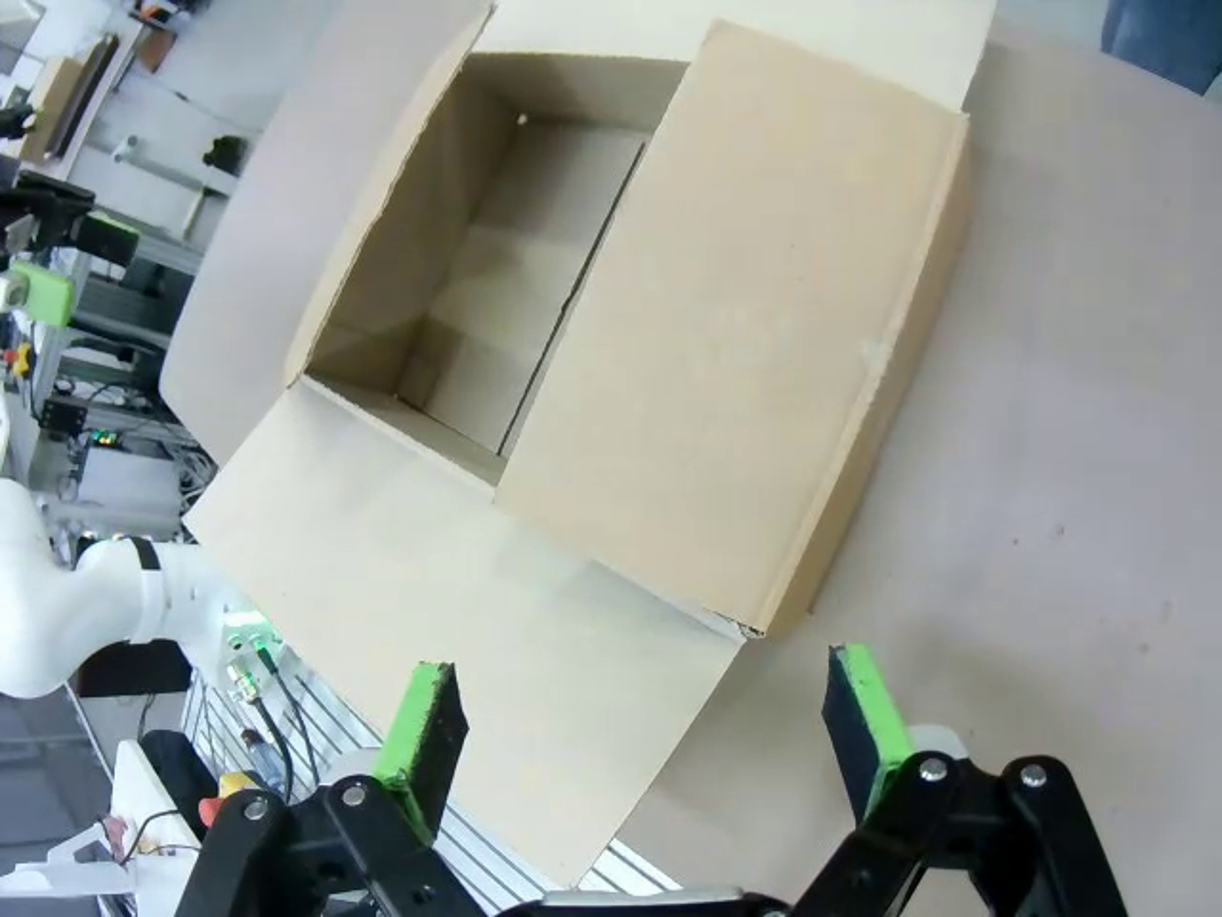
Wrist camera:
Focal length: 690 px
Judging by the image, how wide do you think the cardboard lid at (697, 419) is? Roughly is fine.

I'd put it at 0.12 metres.

